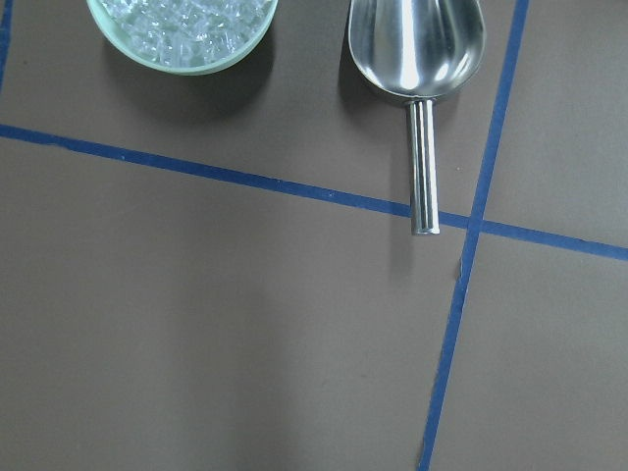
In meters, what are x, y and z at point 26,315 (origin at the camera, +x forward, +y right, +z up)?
(0.369, -0.235, -0.067)

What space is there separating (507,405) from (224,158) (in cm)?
30.6

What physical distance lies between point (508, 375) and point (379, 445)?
120 mm

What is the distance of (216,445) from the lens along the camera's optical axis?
1.219ft

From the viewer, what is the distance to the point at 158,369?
0.370m

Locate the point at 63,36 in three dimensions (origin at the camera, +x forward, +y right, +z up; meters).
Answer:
(0.363, -0.202, 0.159)

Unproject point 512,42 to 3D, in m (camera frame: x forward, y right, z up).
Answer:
(0.361, 0.157, 0.153)

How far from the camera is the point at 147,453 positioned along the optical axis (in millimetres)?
372

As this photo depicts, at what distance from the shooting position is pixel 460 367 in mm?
369

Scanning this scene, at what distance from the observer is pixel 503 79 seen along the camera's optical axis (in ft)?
1.188

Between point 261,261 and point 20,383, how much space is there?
8.76 inches

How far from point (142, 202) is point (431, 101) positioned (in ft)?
0.774

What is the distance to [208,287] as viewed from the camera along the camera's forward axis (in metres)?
0.368

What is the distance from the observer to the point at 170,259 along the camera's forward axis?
368 mm

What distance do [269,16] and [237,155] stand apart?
107 mm

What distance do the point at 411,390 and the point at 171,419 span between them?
0.649ft

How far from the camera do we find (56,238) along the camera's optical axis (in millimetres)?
368

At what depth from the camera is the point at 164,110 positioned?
364 millimetres
